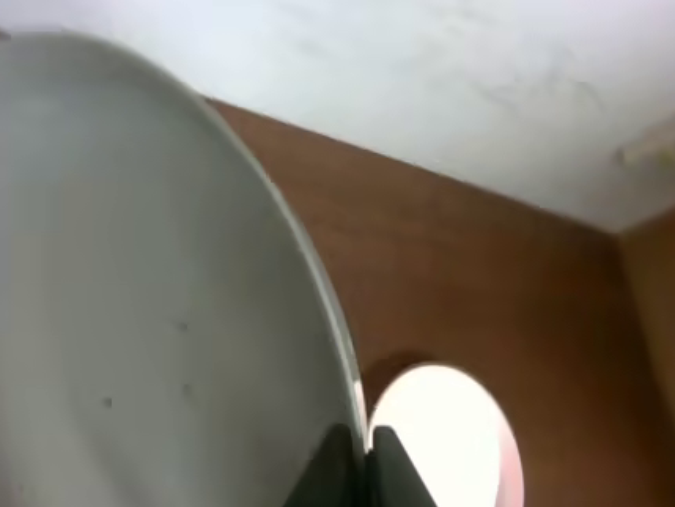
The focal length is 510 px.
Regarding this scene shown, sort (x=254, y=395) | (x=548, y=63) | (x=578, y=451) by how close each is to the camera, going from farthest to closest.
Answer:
(x=578, y=451), (x=548, y=63), (x=254, y=395)

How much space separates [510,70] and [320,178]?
207mm

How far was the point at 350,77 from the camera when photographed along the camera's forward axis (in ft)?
1.517

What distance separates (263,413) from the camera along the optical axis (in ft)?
0.379

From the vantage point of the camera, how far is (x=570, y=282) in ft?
2.397

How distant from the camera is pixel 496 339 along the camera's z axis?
23.16 inches

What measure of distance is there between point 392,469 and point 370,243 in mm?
458

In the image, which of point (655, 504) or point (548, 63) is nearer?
point (548, 63)

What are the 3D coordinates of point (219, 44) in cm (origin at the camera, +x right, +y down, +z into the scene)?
(-9.7, -17.1, 42.5)

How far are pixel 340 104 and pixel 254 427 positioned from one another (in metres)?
0.420

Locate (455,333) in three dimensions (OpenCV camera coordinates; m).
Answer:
(0.129, 0.087, 0.552)

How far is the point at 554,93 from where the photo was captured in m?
0.495

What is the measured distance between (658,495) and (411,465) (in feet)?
2.558

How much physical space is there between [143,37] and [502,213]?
19.11 inches

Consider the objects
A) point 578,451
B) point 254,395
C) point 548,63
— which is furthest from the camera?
point 578,451

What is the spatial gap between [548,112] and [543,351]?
0.295 metres

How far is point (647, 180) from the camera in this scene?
650 mm

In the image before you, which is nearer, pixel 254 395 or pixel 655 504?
pixel 254 395

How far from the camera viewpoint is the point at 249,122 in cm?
49.3

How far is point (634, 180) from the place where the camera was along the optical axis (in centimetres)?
64.8

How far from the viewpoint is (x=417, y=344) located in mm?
515

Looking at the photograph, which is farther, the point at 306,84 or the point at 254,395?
the point at 306,84

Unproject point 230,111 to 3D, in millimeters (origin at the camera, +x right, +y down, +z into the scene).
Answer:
(-100, -134, 486)
